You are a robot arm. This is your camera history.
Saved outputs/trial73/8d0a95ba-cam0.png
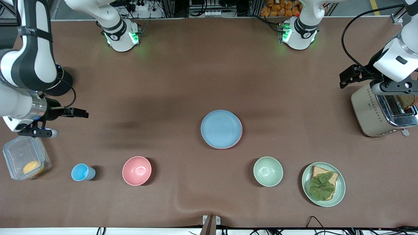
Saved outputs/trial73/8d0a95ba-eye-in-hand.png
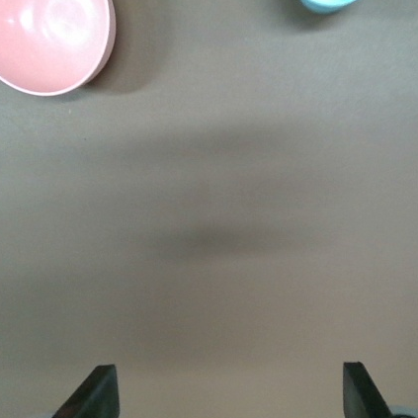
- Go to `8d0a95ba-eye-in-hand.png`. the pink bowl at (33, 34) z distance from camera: 36 cm
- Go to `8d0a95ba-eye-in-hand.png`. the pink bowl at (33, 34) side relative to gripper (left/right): left
